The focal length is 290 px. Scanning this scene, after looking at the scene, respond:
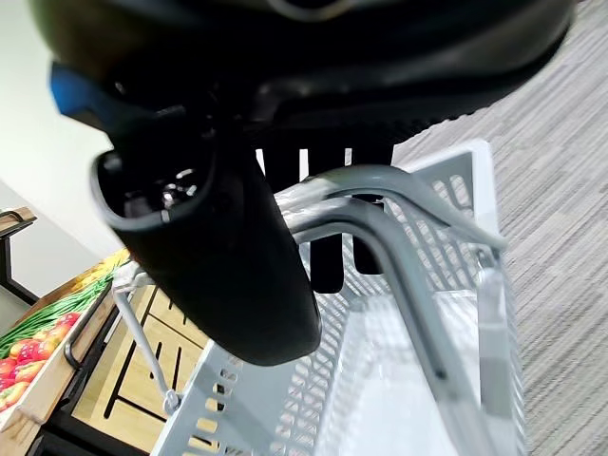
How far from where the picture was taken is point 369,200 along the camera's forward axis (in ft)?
0.300

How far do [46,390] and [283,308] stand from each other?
82.2cm

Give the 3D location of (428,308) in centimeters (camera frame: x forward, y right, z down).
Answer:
(10.3, 4.6, 2.6)

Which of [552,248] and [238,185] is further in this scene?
[552,248]

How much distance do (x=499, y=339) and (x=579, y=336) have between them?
621 millimetres

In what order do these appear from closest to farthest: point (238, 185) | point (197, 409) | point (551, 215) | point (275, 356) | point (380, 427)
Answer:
point (238, 185), point (275, 356), point (197, 409), point (380, 427), point (551, 215)

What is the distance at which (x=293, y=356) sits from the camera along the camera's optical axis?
0.090 meters

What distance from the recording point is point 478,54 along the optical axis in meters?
0.048

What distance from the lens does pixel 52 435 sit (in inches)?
22.03

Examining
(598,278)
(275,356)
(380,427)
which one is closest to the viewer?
(275,356)

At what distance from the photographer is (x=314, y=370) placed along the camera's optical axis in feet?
1.166

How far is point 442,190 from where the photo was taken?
25.3 centimetres

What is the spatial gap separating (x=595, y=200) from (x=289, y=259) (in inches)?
42.27

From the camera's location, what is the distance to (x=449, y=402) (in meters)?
0.130

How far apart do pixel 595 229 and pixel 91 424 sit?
1.310 m

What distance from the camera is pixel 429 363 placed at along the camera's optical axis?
4.73 inches

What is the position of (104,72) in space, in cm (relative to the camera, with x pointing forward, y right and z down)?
(4.7, -3.3, -2.7)

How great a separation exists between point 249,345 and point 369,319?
388mm

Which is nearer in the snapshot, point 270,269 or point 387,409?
point 270,269

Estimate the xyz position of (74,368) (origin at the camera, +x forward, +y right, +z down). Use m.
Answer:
(0.697, -0.561, 0.326)

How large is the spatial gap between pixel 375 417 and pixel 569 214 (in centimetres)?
86.6

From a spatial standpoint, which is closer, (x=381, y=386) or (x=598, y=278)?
(x=381, y=386)

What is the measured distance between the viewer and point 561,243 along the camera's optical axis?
0.754m
